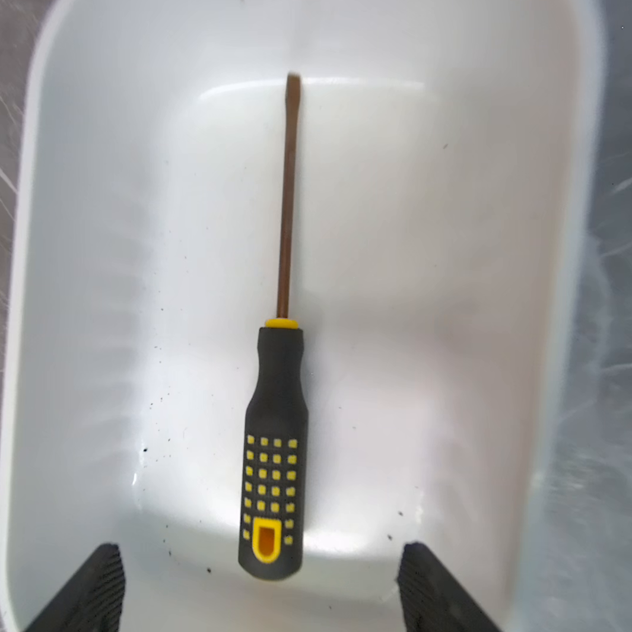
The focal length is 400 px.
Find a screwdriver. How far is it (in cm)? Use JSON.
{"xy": [272, 492], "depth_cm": 14.9}
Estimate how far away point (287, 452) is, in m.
0.149
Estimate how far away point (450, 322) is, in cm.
15.5
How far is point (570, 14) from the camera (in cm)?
9.5
